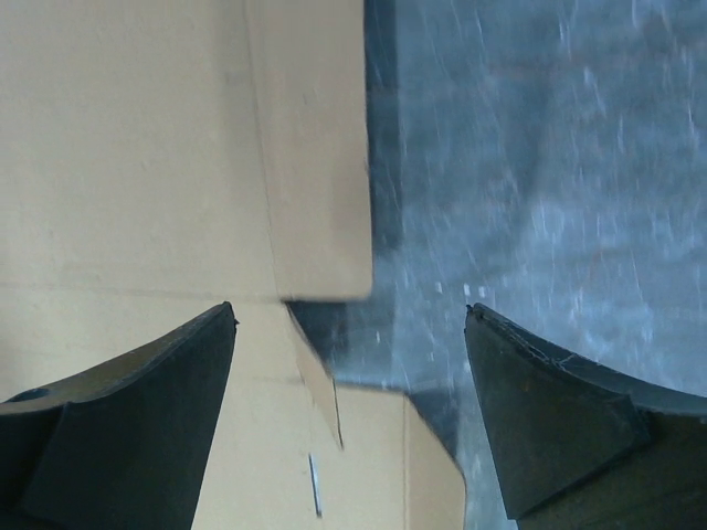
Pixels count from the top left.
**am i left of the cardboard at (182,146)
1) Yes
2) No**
2

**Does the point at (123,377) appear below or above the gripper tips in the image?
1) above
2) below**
2

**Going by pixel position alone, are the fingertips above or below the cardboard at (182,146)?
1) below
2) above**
1

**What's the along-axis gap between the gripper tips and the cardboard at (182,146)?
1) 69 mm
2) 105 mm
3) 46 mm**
2

